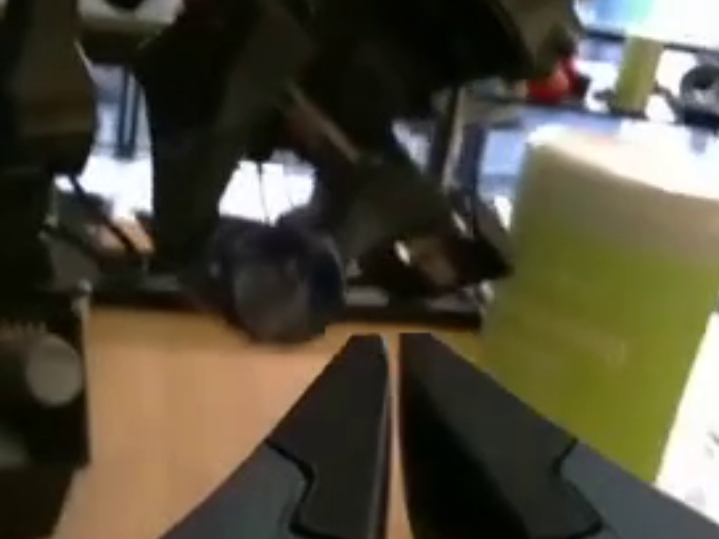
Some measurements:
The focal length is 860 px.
Does the camera see the canister located at (627, 294) from a shorter distance than the spot at (75, 125)?
Yes.

I'd like the distance from the camera to the spot at (355, 471).
About 2.7 inches.

what depth is the spot at (183, 453) at
About 19.1 inches.

the spot at (273, 291) or the spot at (67, 27) nearer to camera
The spot at (273, 291).

Is the separation between the spot at (611, 247) and the camera under 6 inches?
No.

